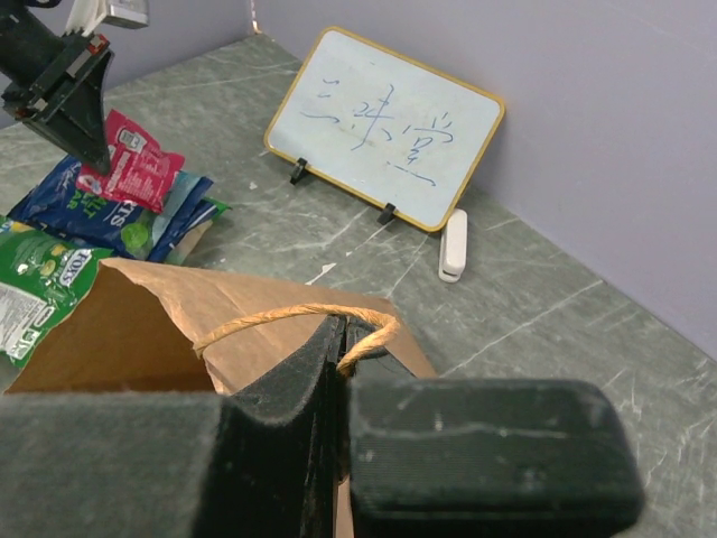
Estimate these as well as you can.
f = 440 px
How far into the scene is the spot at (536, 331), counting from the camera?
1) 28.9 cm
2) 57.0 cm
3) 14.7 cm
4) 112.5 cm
2
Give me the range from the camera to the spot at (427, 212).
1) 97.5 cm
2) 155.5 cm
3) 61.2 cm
3
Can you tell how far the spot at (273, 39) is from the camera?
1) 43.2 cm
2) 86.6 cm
2
